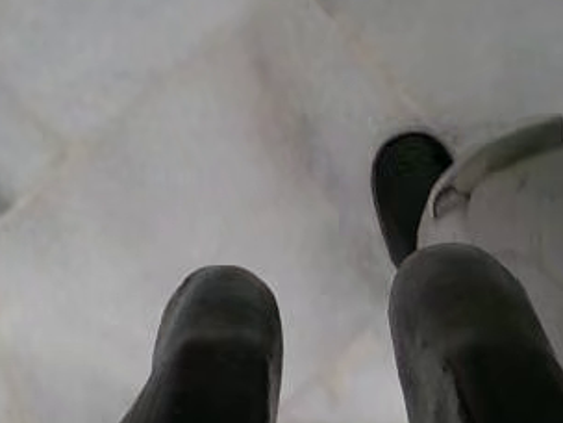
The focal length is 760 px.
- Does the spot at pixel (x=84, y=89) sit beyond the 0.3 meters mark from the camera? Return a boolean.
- True
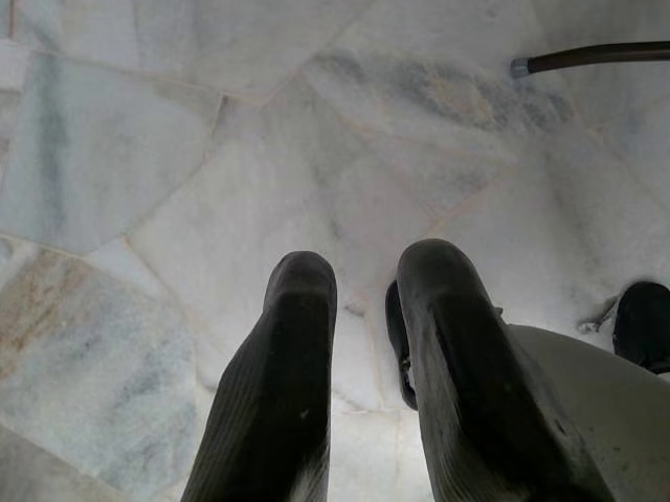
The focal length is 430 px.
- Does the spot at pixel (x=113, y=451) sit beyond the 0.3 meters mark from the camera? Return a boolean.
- True
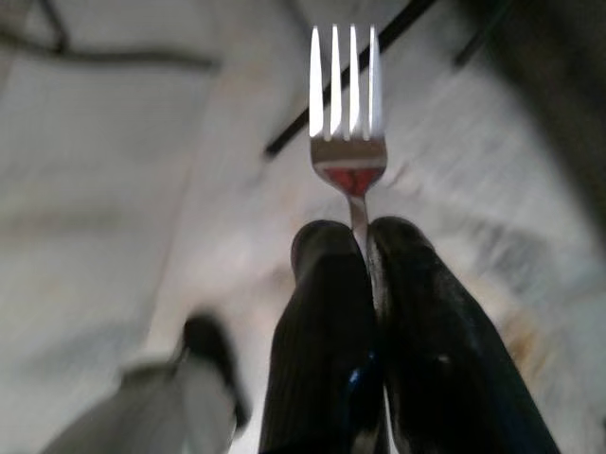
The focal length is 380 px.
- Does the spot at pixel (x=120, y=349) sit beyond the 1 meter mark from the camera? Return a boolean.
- False
